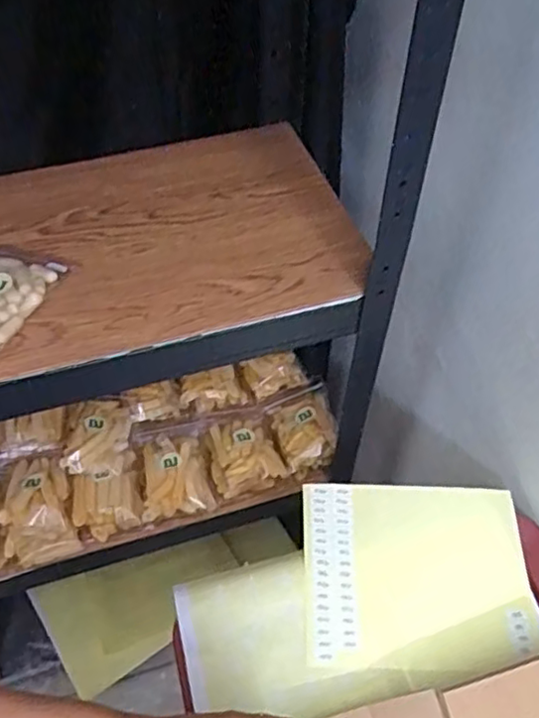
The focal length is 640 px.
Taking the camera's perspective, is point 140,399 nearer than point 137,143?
No

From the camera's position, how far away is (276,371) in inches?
36.64

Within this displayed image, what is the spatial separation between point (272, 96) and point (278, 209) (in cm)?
18.0

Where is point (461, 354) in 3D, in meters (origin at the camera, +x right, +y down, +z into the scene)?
(0.213, -0.006, 0.719)

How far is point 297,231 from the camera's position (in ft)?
2.15

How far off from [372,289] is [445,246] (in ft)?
0.48

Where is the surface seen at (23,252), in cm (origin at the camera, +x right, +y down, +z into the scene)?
(-25.2, -10.9, 63.6)

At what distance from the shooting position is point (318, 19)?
0.67 meters

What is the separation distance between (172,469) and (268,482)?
0.425 ft

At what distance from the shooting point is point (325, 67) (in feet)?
2.40

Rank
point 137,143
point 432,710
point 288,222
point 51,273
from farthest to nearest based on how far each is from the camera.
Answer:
point 137,143, point 288,222, point 51,273, point 432,710

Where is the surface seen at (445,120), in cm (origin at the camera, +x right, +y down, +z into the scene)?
(17.0, -23.2, 61.7)

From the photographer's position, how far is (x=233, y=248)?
2.090 ft

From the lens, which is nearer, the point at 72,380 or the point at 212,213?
the point at 72,380

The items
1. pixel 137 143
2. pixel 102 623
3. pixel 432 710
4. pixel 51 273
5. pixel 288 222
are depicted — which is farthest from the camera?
pixel 102 623

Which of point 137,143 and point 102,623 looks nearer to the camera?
point 137,143

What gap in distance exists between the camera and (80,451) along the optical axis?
0.80m

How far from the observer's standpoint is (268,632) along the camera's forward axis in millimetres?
576

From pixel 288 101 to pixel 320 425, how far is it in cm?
41.8

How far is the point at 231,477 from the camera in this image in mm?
828

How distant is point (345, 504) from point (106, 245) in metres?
0.36

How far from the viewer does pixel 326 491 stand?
0.66 meters

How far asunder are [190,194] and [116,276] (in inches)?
5.63
